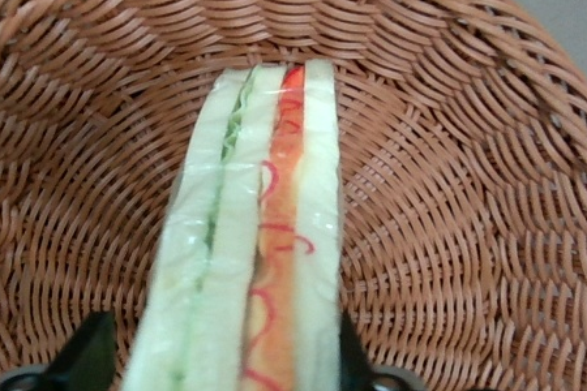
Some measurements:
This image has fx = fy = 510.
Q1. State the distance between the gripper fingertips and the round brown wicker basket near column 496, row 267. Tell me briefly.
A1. 13.3 cm, roughly.

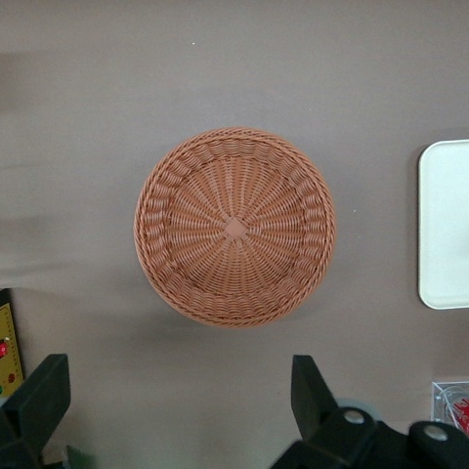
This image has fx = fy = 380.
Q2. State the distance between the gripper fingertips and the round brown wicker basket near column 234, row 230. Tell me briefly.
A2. 44.0 cm, roughly.

